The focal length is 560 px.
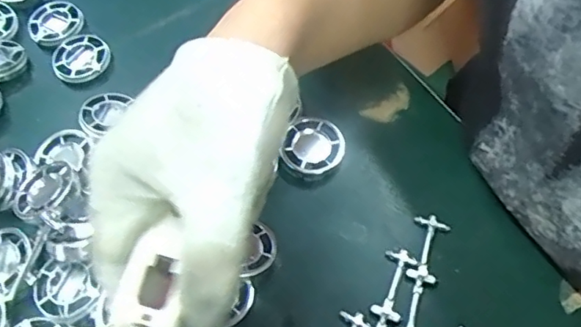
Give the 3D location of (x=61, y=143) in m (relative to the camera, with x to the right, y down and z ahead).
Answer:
(-0.144, -0.013, 0.347)

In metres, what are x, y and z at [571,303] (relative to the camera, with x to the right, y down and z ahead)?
(0.145, 0.072, 0.299)

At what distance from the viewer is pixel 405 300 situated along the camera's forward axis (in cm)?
30.0

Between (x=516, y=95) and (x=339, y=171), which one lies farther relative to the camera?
(x=339, y=171)

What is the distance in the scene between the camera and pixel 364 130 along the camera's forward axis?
1.162 feet

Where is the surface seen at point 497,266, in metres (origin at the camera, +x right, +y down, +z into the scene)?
(0.110, 0.055, 0.306)

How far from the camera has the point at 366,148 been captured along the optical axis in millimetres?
347

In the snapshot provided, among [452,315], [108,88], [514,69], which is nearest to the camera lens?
[514,69]

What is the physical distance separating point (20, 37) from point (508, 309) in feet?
1.222

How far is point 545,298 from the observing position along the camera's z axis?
0.300m

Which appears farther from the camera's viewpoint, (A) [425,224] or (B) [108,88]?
(B) [108,88]

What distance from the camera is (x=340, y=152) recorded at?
33.6cm

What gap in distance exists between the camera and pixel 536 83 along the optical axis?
0.817 feet

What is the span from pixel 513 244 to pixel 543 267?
0.061 feet

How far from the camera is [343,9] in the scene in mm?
290

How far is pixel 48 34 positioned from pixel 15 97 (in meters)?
0.052

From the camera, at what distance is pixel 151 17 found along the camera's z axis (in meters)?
0.403

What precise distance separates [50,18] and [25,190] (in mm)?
154

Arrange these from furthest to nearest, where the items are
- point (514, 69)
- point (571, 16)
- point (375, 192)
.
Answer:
point (375, 192) > point (514, 69) > point (571, 16)

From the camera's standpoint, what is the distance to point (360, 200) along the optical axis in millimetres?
333

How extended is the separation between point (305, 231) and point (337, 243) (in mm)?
19

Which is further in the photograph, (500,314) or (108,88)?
(108,88)

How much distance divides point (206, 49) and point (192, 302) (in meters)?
0.103
